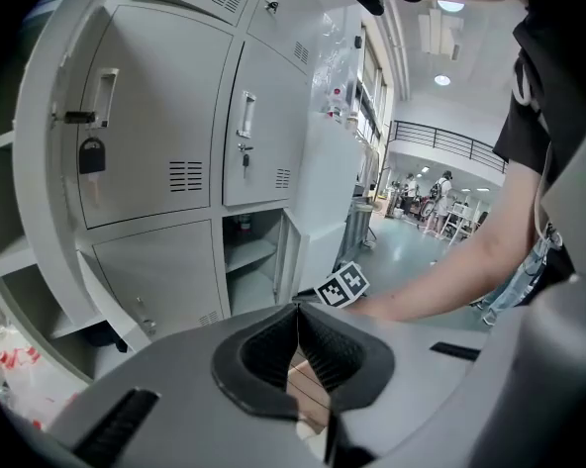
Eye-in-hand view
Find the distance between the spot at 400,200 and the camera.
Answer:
382.7 centimeters
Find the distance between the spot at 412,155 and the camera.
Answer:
410.2 centimeters
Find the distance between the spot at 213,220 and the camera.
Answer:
34.4 centimeters
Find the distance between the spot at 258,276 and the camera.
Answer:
79.8 centimeters
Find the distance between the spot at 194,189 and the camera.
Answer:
28.3 centimeters
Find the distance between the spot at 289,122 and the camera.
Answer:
40.2 centimeters
